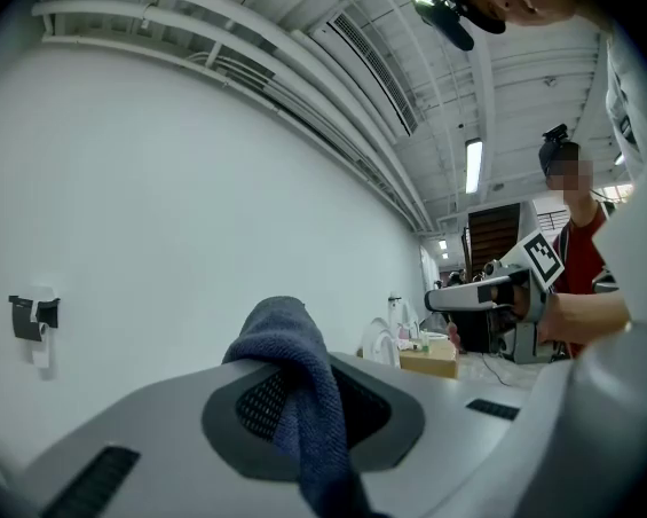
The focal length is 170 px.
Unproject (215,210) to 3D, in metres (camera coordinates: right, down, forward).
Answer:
(-0.505, -0.238, 0.717)

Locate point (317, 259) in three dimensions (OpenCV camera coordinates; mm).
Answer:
(-40, 3, 1227)

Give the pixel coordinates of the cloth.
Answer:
(299, 375)

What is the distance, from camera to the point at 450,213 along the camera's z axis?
3.431m

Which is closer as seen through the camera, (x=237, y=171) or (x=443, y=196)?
(x=237, y=171)

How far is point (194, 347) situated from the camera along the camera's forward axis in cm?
53.6

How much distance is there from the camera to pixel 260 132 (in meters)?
1.001

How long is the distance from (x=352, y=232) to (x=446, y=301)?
155.4cm

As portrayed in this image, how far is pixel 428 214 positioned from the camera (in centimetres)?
353.3

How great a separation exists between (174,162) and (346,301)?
145.9 centimetres

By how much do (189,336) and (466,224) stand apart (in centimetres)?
550.3

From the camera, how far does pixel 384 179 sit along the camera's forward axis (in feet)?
7.193

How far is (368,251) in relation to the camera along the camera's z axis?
6.247 ft

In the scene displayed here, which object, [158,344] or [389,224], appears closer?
[158,344]

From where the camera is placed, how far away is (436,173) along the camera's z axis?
2.388 metres

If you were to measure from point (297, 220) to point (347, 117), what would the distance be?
1.024 metres

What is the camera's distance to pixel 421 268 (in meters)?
4.507

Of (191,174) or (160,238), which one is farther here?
(191,174)
